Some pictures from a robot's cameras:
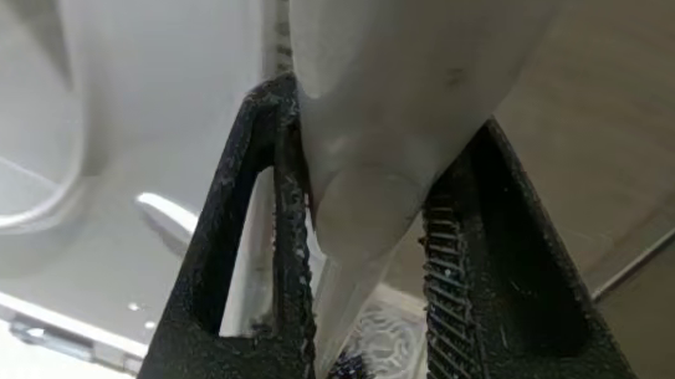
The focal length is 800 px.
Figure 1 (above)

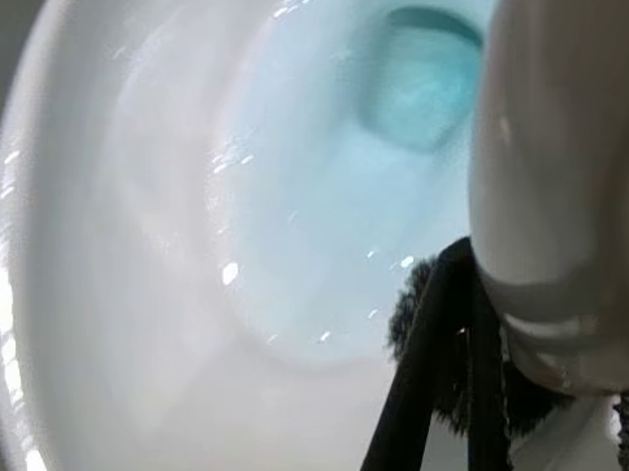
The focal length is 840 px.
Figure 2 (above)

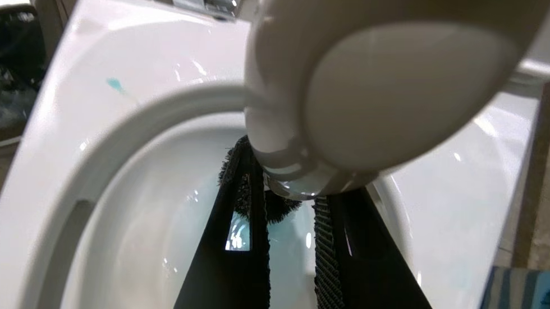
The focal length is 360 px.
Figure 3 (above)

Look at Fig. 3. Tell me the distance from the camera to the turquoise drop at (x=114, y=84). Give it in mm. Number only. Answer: 297
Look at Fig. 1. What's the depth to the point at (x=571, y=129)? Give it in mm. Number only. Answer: 669
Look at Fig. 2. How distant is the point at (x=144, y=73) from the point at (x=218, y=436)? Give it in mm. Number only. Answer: 176
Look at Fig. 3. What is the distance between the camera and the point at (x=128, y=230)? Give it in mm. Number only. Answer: 371
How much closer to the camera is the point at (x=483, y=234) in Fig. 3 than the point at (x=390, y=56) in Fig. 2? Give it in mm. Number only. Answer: 192
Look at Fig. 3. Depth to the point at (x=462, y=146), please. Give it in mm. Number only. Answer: 294
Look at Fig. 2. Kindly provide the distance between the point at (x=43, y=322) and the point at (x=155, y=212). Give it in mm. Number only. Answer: 78
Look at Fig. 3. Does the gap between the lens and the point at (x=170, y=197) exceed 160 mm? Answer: Yes
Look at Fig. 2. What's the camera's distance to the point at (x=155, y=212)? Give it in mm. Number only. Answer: 440
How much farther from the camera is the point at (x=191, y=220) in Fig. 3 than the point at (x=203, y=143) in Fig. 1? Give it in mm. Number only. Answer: 91
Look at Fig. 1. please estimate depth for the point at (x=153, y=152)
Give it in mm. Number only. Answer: 336
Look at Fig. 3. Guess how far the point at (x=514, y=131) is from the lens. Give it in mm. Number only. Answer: 298
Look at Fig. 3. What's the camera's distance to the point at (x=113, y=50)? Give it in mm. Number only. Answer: 302
